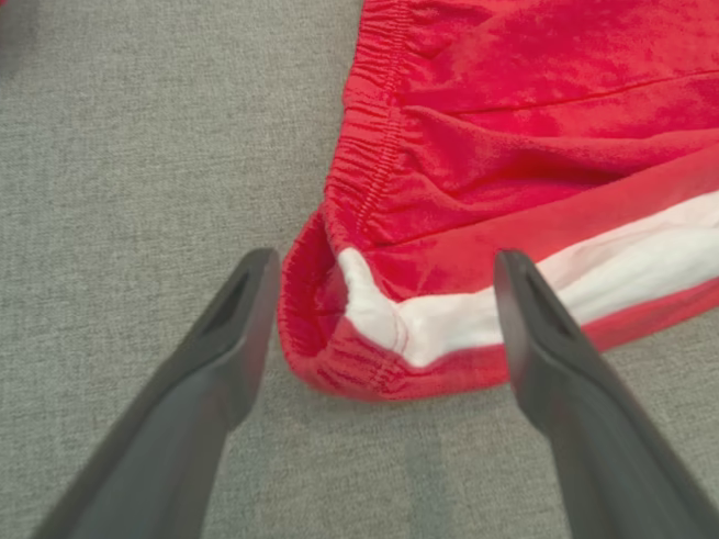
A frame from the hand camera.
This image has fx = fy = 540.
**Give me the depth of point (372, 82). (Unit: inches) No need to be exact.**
7

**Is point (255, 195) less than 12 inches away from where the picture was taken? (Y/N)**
Y

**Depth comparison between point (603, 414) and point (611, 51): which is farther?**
point (611, 51)

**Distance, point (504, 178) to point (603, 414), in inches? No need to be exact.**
4

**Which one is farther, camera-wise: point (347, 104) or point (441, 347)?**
point (347, 104)

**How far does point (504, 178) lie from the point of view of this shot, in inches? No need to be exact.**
7

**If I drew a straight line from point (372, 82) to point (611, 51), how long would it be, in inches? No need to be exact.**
3

